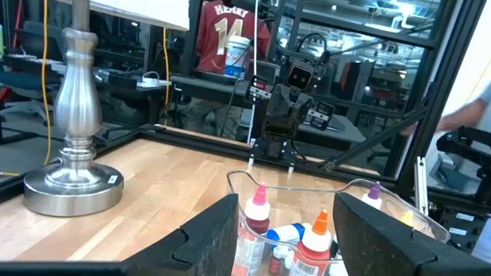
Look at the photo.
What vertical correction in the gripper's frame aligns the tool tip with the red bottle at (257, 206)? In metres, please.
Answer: down: 0.100
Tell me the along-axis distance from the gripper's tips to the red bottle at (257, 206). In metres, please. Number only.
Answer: 0.177
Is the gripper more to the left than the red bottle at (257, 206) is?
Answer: No.
